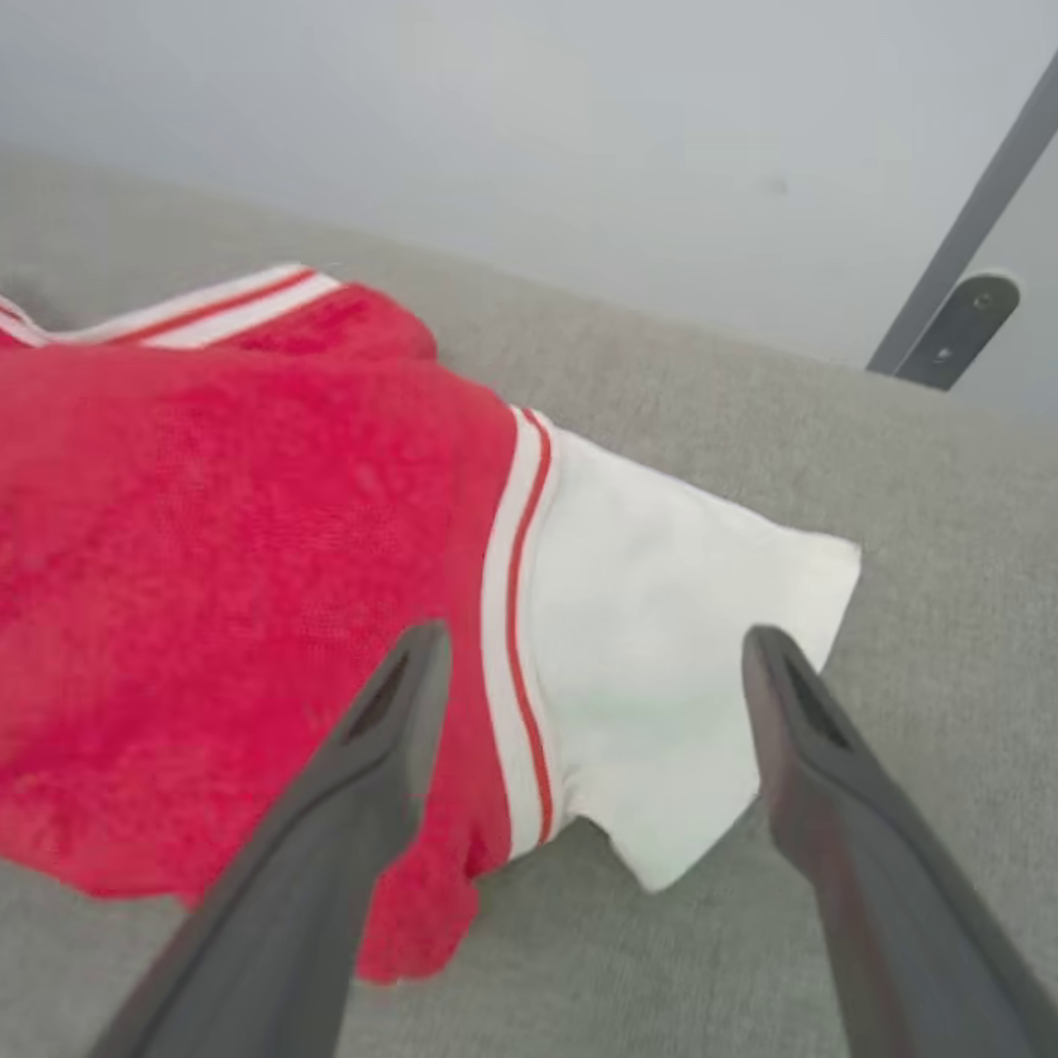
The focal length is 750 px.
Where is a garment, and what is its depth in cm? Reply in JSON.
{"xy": [71, 552], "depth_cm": 17.3}
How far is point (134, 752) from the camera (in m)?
0.166
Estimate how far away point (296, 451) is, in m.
0.198
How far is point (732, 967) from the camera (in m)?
0.198
